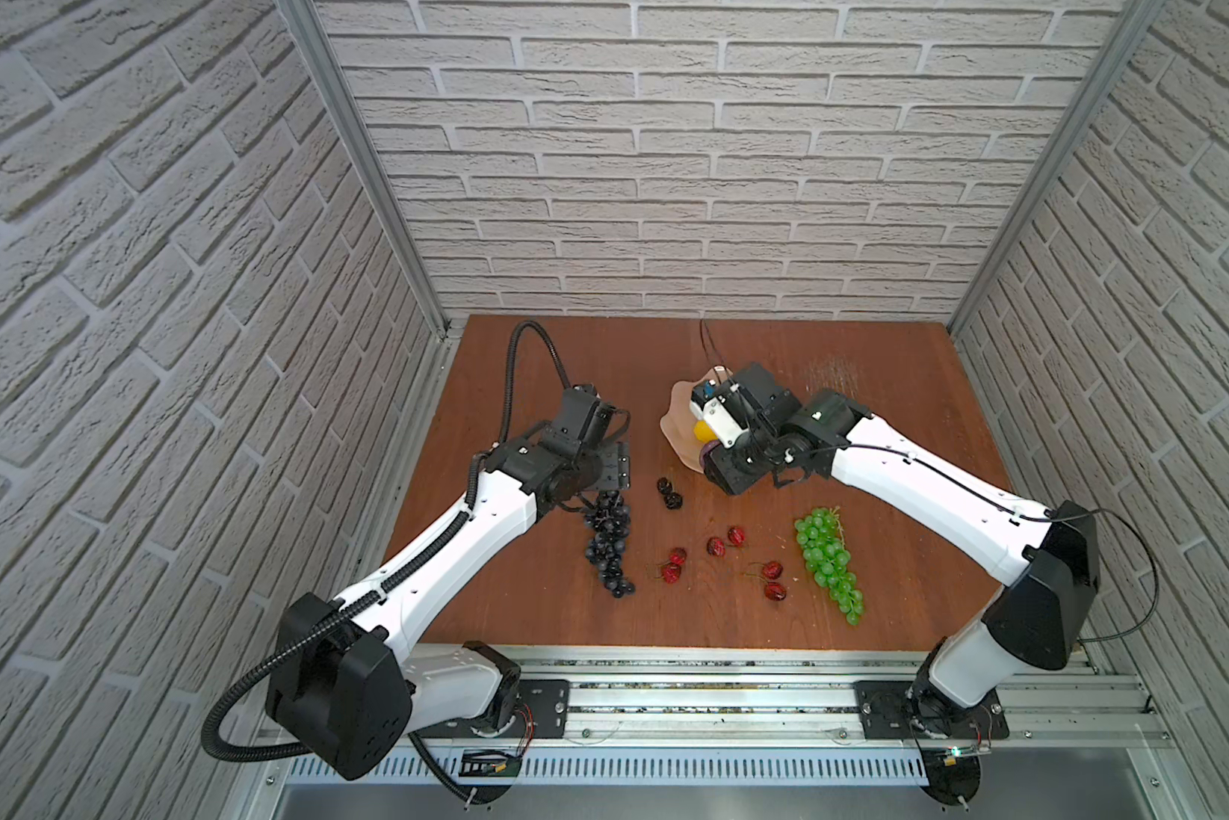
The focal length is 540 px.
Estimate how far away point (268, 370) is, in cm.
73.2
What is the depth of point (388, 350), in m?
1.058
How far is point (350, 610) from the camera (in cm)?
41.5
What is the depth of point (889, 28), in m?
0.820
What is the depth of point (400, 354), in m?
1.114
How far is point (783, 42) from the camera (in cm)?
83.3
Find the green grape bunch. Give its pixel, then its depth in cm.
(821, 534), 88.4 cm
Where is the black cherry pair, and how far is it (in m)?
(673, 500), 0.944 m
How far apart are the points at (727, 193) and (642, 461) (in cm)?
54.0
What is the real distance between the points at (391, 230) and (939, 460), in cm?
102.8
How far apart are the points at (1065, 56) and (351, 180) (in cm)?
118.9
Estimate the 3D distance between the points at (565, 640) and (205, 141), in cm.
79.3
